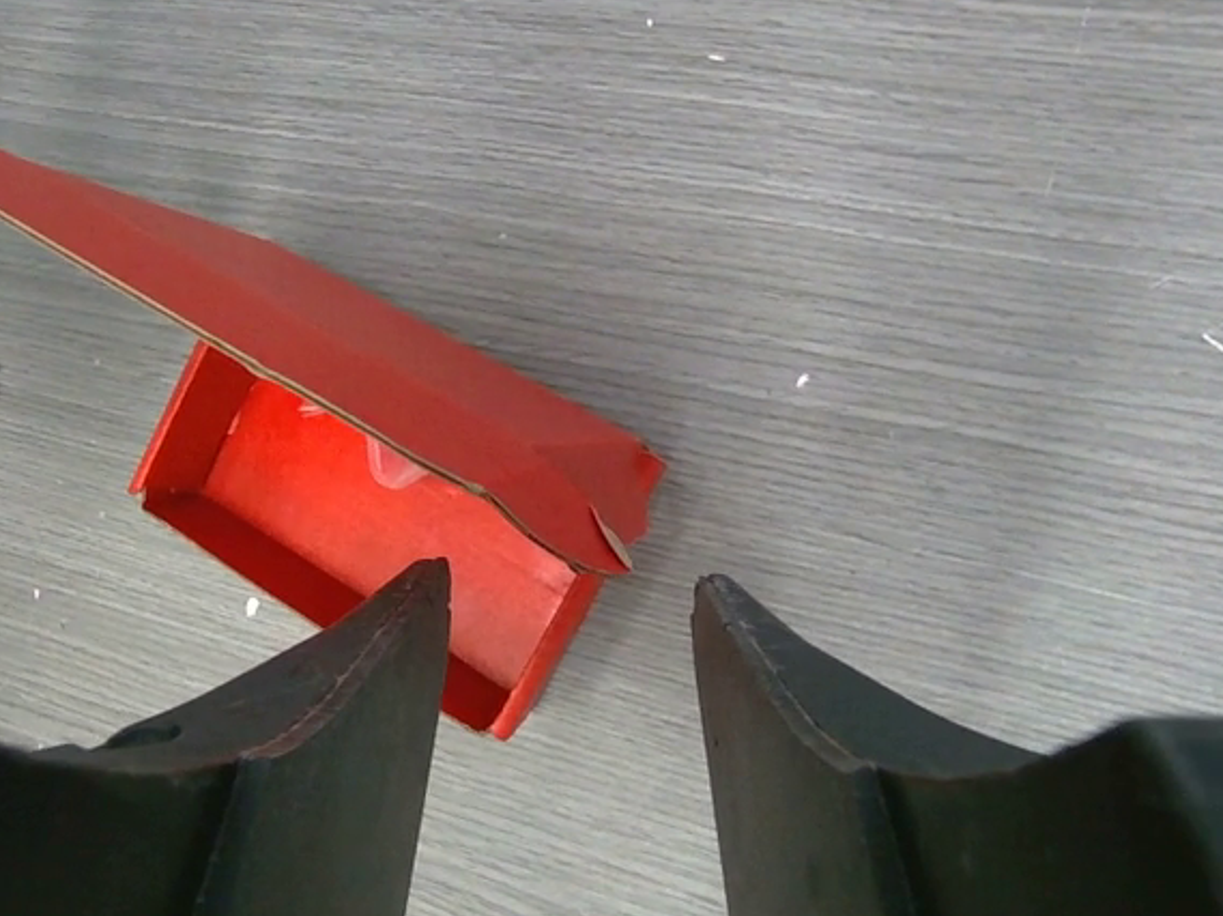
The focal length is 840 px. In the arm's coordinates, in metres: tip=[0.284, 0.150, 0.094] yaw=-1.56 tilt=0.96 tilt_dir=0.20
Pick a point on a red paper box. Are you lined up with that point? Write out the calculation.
Red paper box: pixel (334, 446)
Spot straight below the gripper: (647, 567)
Gap right in the image ≈ -0.093 m
Gap up in the image ≈ 0.034 m
Image right, in the arm's axes = (cos(yaw), sin(yaw)) = (cos(-1.56), sin(-1.56)) = (0.011, -1.000)
Image up, in the arm's axes = (-sin(yaw), cos(yaw)) = (1.000, 0.011)
Move = gap right * image right + gap up * image up = -0.093 * (0.011, -1.000) + 0.034 * (1.000, 0.011) = (0.033, 0.093) m
New position = tip + move = (0.284, 0.150) + (0.033, 0.093) = (0.317, 0.243) m
Length of the move = sqrt(0.033^2 + 0.093^2) = 0.099 m
Lined up (within 0.02 m)? 0.099 >= 0.02, so no
